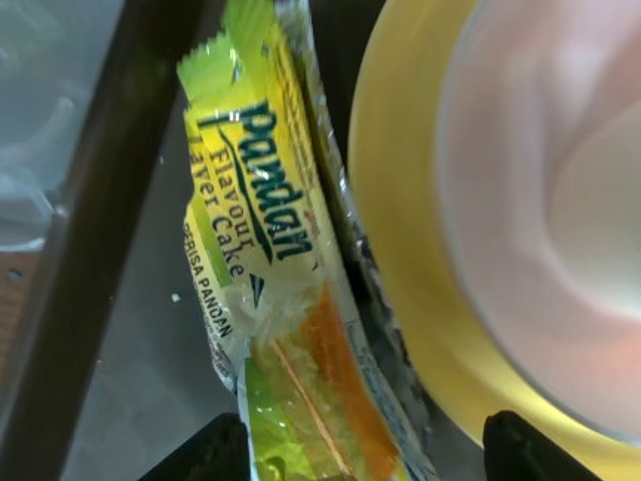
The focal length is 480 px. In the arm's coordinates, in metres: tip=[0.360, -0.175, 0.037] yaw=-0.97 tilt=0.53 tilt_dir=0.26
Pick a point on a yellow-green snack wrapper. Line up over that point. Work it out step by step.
Yellow-green snack wrapper: at (344, 480)
Going straight down, the gripper lands at: (342, 413)
Offset right in the picture ≈ 0.001 m
Offset up in the picture ≈ -0.016 m
Picture right, in the arm's axes = (cos(yaw), sin(yaw)) = (cos(-0.97), sin(-0.97)) = (0.565, -0.825)
Picture up, in the arm's axes = (-sin(yaw), cos(yaw)) = (0.825, 0.565)
Move = offset right × picture right + offset up × picture up = 0.001 × (0.565, -0.825) + (-0.016) × (0.825, 0.565) = (-0.013, -0.010) m
Target = tip + move = (0.360, -0.175) + (-0.013, -0.010) = (0.347, -0.185) m
Distance to move = √((-0.013)² + (-0.010)²) = 0.016 m
Lined up already (within 0.02 m)? 0.016 < 0.02, so yes
